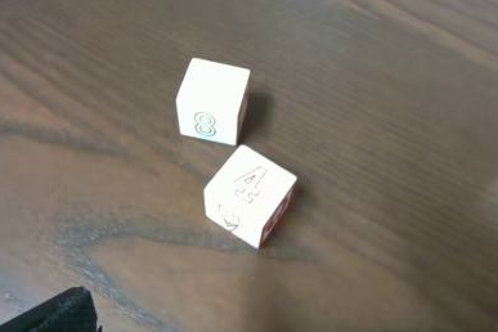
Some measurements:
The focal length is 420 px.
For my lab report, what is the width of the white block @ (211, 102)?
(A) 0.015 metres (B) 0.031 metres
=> B
